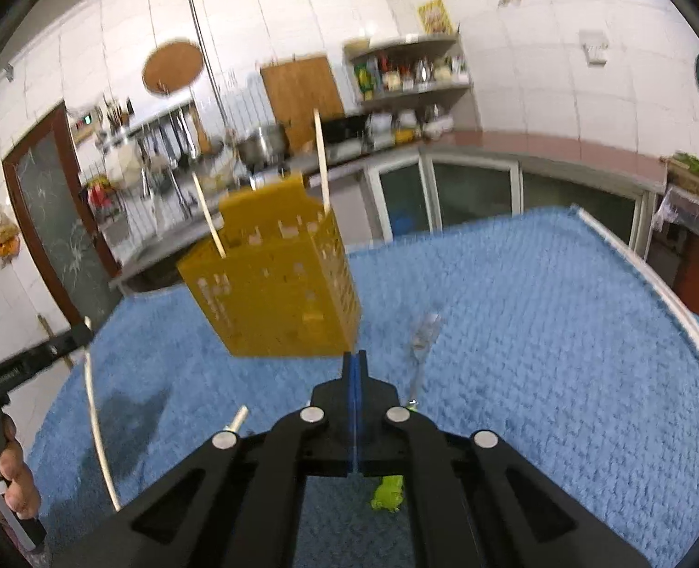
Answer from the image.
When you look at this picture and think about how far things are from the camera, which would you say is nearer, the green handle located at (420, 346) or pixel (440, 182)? the green handle located at (420, 346)
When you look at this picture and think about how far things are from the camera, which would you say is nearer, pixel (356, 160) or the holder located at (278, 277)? the holder located at (278, 277)
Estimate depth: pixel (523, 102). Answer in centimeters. 105.7 centimeters
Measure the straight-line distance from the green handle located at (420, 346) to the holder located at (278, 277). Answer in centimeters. 14.1 centimeters
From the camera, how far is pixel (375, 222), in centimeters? 133.2 centimeters
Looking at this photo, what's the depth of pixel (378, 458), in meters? 0.067 meters
